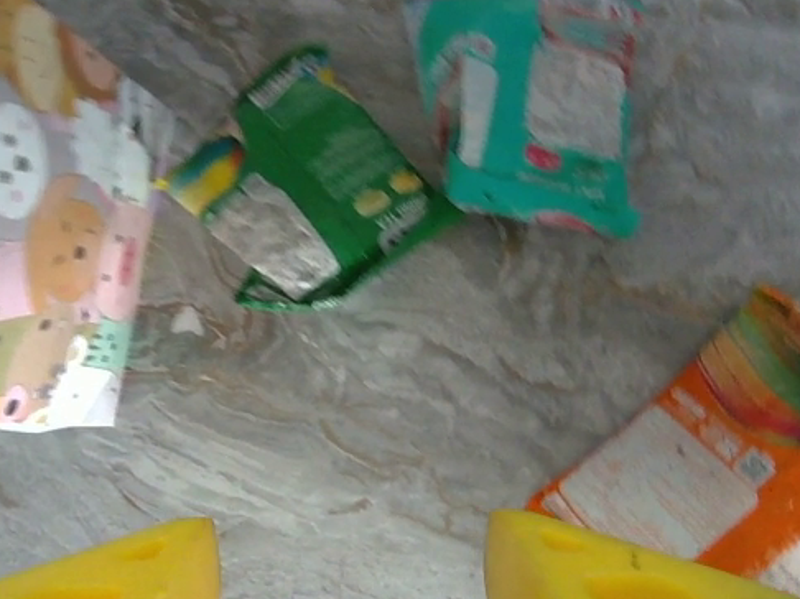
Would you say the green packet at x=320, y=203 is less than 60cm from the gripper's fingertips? yep
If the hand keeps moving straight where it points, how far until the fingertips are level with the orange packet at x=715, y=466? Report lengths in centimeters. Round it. Roughly 15cm.
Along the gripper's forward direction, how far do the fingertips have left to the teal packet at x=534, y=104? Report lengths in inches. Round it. 10in from the fingertips.
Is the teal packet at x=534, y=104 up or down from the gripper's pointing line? The gripper should go up.
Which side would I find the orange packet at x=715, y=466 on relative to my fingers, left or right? Right for the orange packet at x=715, y=466.
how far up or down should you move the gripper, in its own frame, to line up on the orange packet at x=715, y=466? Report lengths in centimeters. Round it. Shift 11cm down.
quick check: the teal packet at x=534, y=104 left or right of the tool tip Easy: right.
